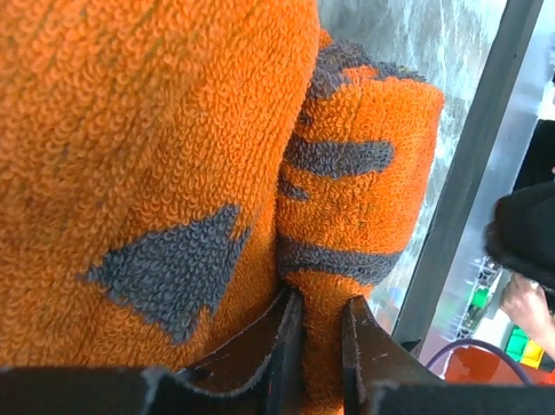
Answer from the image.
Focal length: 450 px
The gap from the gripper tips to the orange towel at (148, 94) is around 9.4 centimetres.
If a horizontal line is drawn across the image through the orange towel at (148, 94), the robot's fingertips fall below it.
